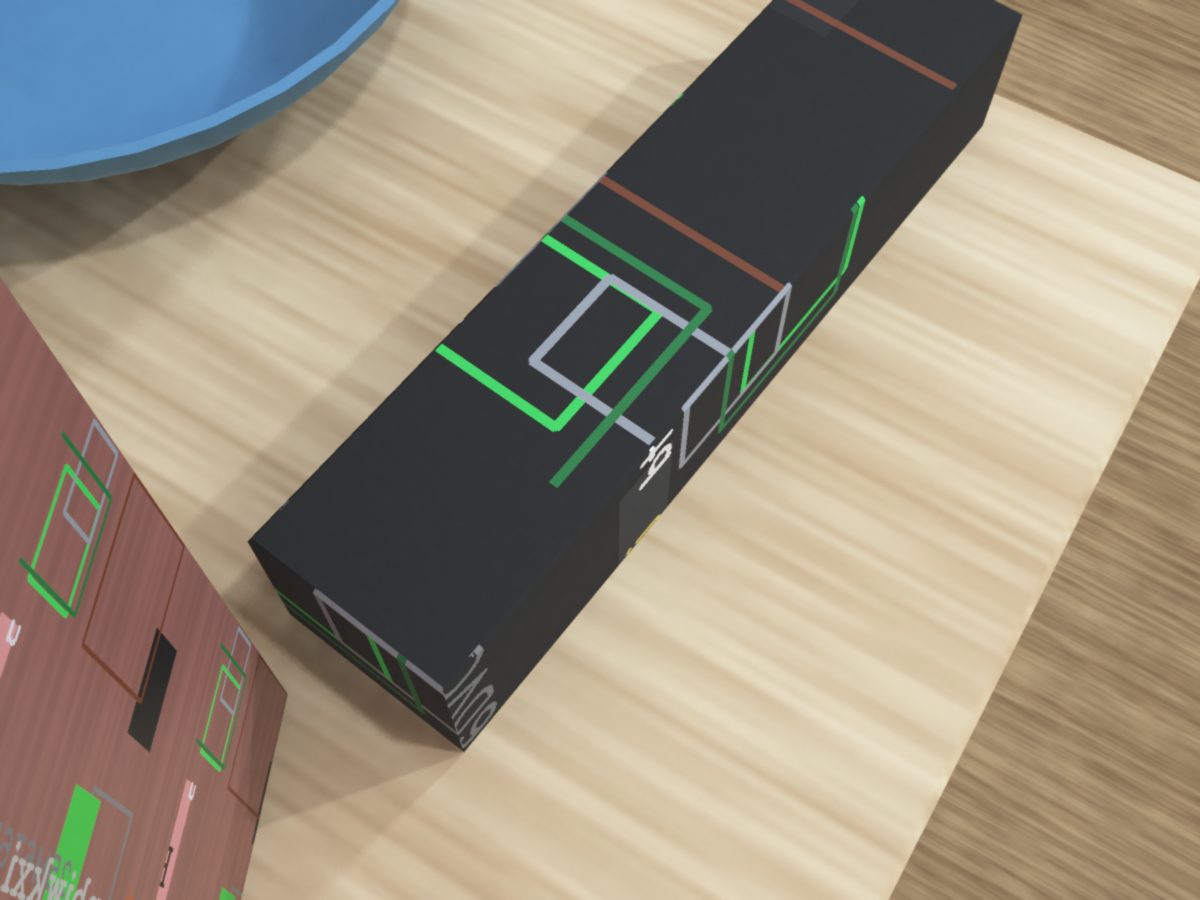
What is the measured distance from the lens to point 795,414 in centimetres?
29.4

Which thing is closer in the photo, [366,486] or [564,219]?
[366,486]

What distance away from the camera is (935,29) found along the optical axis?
0.295m

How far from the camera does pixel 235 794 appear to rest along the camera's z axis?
238 mm

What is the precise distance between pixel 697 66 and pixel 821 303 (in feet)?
0.269

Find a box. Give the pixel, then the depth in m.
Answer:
(625,348), 0.258 m

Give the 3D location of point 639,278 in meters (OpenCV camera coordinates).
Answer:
(0.008, -0.033, 0.265)

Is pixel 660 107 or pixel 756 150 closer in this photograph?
pixel 756 150

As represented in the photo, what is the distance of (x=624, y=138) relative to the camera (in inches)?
12.98

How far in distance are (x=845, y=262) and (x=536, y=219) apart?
7.4cm

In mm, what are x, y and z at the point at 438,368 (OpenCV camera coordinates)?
(-30, -15, 256)

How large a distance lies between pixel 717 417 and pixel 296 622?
0.094 meters

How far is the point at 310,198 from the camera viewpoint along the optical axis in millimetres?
322

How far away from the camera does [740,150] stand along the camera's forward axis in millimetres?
280

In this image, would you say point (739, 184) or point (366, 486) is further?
point (739, 184)

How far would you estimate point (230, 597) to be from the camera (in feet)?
0.904

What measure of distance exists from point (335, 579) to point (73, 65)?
0.574 ft

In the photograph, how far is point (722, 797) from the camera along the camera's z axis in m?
0.256
